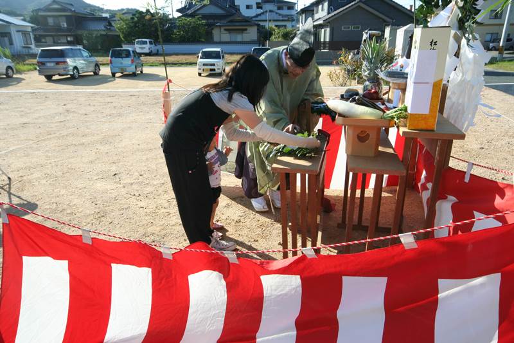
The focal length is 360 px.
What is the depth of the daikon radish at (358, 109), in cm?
246.2
